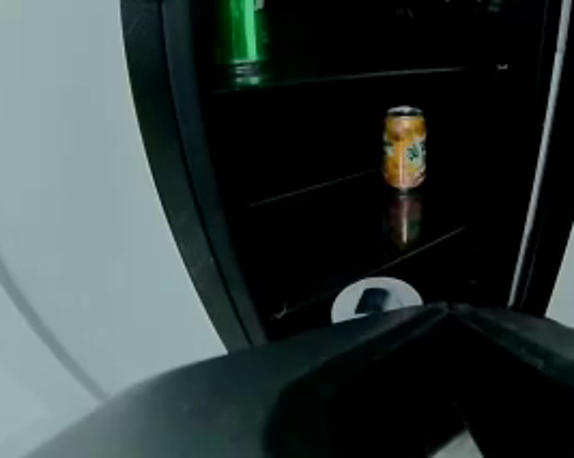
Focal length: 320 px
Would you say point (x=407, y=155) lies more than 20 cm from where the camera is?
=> Yes.
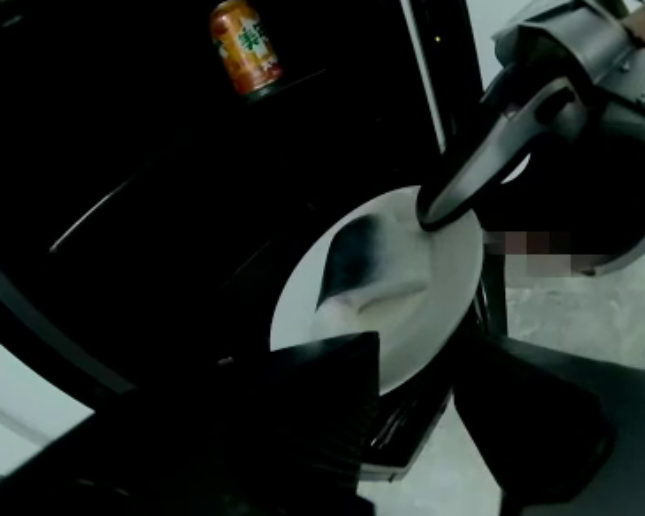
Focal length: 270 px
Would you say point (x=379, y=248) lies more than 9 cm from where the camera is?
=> Yes.
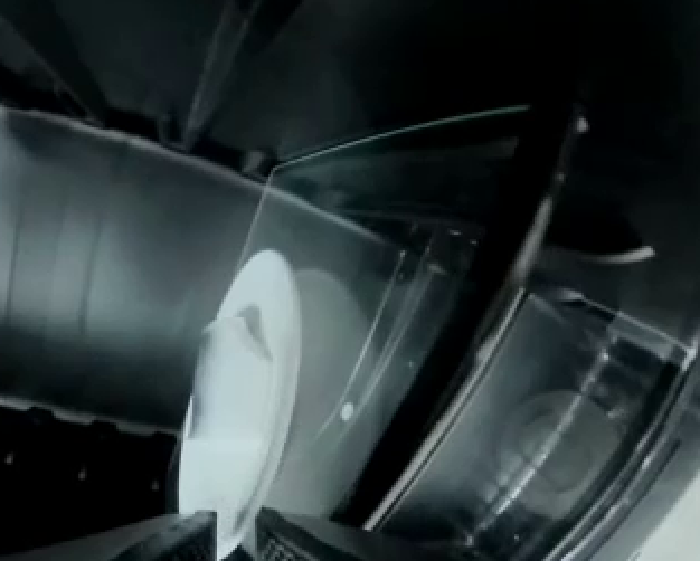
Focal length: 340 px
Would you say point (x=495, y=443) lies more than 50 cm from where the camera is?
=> No.
